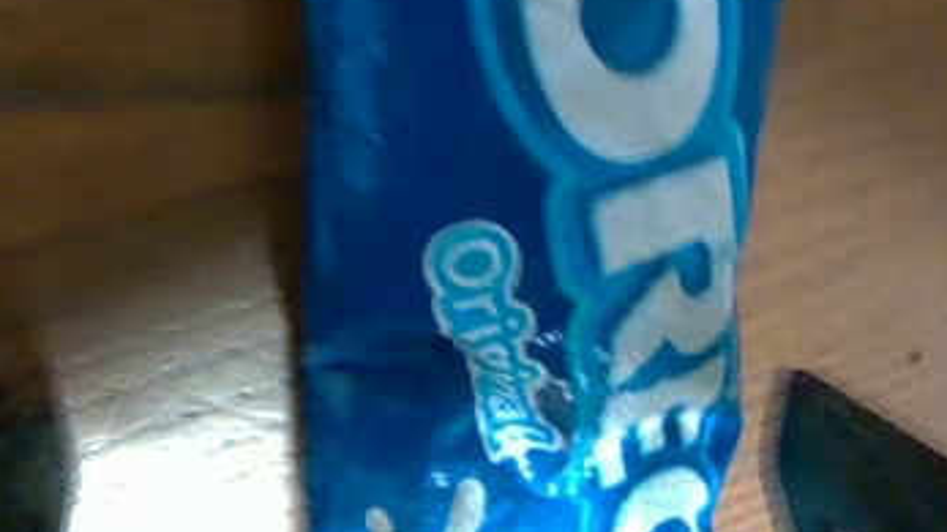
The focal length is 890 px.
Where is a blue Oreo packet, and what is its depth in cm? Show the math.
Location: (560, 145)
Opposite edges: (307, 144), (757, 144)
Size in pixels = 757 - 307 = 450 px
Actual size ~ 4.8 cm
Depth = focal length * actual size / size in pixels = 890 * 4.8 / 450 = 9.5 cm
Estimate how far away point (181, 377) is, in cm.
10.7
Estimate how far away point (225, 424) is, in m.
0.110
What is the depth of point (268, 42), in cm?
10.5
